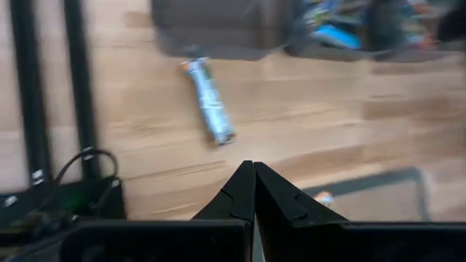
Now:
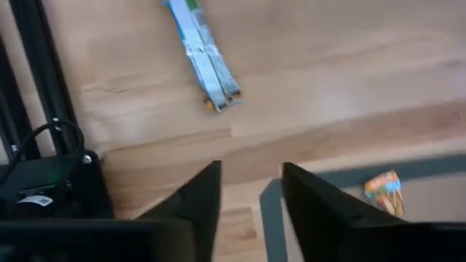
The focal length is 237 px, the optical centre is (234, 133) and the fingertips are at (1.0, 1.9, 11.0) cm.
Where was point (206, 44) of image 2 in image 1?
[217, 101]
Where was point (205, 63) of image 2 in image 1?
[215, 114]
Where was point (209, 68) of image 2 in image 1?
[217, 117]
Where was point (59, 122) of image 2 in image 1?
[92, 151]
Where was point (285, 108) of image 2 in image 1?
[262, 147]
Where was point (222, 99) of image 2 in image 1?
[223, 139]
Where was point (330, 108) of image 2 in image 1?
[287, 148]
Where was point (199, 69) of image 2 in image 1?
[211, 117]
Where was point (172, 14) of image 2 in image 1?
[194, 81]
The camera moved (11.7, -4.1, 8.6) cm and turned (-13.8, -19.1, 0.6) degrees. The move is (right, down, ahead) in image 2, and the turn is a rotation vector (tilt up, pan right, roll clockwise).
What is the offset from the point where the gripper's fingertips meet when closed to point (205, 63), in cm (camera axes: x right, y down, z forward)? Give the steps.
Match in image 1: (215, 114)
Lens distortion: small
Corrected for the turn = (215, 114) rotated by (13.8, 19.1, -0.6) degrees = (296, 52)
Shift in x = 296 − 205 = 91 px
Pixels from centre = 296 − 234 = 62 px
Depth = (focal length × move right − pixels from centre × move ahead) ÷ shift = (237 × 11.7 − 62 × 8.6) ÷ 91 = (2772.9 − 533.2) ÷ 91 = 2239.7 ÷ 91 = 24.6 cm
Right of the camera = (x − centre x) × depth ÷ focal length = (205 − 234) × 24.6 ÷ 237 = -3.0 cm
Down from the camera = (y − centre y) × depth ÷ focal length = (63 − 133) × 24.6 ÷ 237 = -7.3 cm
From the fingertips = (right, down, depth) − fingertips = (-3.0, -7.3, 24.6) − (1.0, 1.9, 11.0) = (-4.0, -9.2, 13.6) cm
Would the fingertips close on that exact spot? no
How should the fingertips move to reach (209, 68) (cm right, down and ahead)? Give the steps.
Match in image 1: (217, 117)
Lens distortion: small
Corrected for the turn = (217, 117) rotated by (13.8, 19.1, -0.6) degrees = (299, 55)
Shift in x = 299 − 209 = 90 px
Pixels from centre = 299 − 234 = 65 px
Depth = (focal length × move right − pixels from centre × move ahead) ÷ shift = (237 × 11.7 − 65 × 8.6) ÷ 90 = (2772.9 − 559) ÷ 90 = 2213.9 ÷ 90 = 24.6 cm
Right of the camera = (x − centre x) × depth ÷ focal length = (209 − 234) × 24.6 ÷ 237 = -2.6 cm
Down from the camera = (y − centre y) × depth ÷ focal length = (68 − 133) × 24.6 ÷ 237 = -6.7 cm
From the fingertips = (right, down, depth) − fingertips = (-2.6, -6.7, 24.6) − (1.0, 1.9, 11.0) = (-3.6, -8.6, 13.6) cm
Would the fingertips close on that exact spot? no
